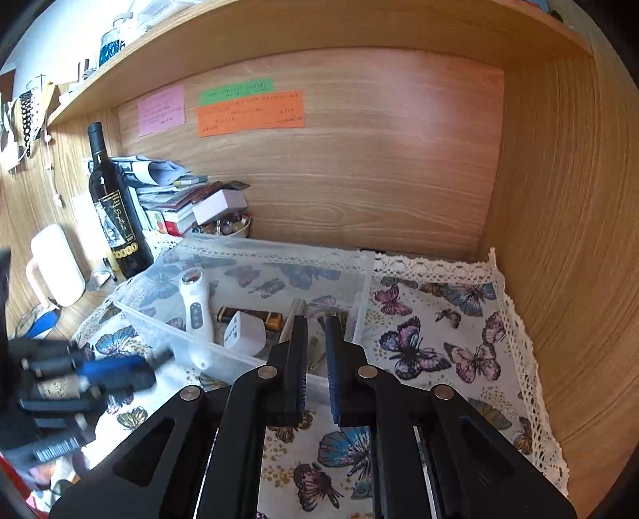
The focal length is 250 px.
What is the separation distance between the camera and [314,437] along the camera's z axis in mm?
168

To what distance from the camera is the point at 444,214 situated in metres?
0.360

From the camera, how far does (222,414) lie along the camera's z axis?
0.061 metres

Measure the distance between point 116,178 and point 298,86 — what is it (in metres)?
0.323

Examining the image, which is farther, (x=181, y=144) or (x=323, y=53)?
(x=181, y=144)

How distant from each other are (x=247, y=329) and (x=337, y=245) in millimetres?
264

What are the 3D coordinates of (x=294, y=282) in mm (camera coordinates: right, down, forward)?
(-26, 25, 340)

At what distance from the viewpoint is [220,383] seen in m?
0.209

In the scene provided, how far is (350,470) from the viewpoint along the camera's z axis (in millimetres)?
142

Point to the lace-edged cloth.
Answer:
[459,339]

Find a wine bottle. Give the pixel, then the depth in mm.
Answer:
[114,215], 296 mm

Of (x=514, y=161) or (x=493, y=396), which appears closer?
(x=493, y=396)

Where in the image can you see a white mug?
(54, 265)

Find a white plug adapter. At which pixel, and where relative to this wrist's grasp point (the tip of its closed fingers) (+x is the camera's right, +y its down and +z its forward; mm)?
[245, 329], offset (-64, 23, 86)

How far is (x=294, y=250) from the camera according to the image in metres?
0.377

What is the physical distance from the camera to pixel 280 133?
35.5 centimetres

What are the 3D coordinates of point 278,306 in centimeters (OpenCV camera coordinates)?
(-4.3, 5.3, 30.3)

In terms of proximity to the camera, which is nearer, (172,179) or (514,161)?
(514,161)

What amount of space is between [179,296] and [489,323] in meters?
0.421

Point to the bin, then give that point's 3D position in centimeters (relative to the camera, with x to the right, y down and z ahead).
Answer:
(255, 260), at (-9.2, -0.7, 38.4)

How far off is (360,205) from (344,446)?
342 millimetres

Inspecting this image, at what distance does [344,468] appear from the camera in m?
0.143
